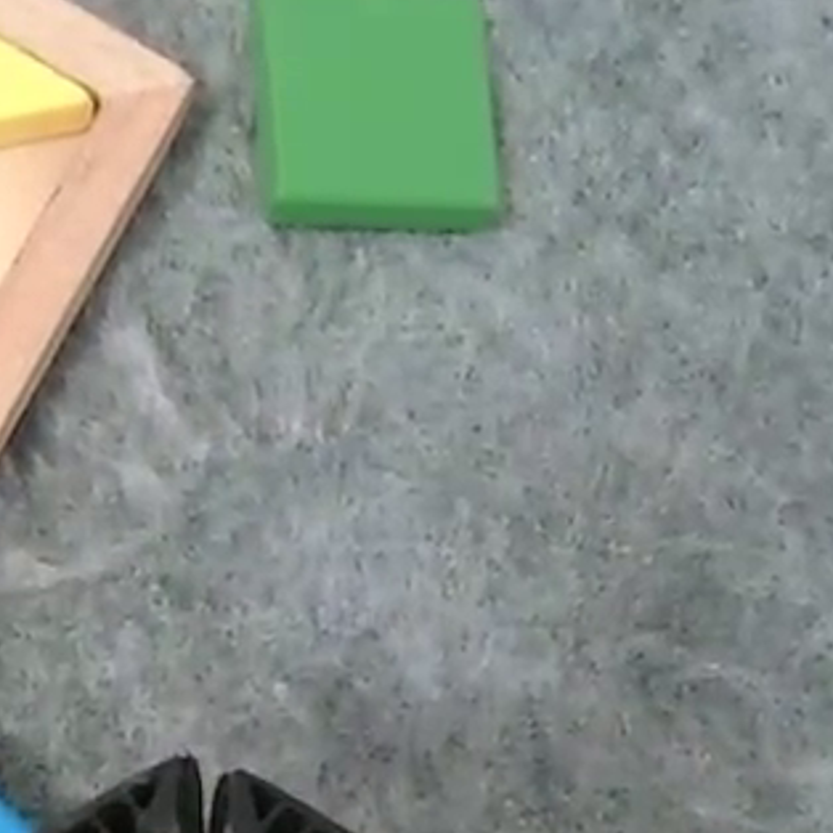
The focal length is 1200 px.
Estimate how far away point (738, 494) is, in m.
0.194
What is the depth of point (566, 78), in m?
0.197
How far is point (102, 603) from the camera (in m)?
0.171
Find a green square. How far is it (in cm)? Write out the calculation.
Position in the image: (375, 102)
Opposite edges: (253, 103), (494, 103)
Size in the image = 494 − 253 = 241 px
Physical size ≈ 3.7 cm
Distance = focal length × physical size / size in the image = 1200 × 3.7 / 241 = 18.4 cm
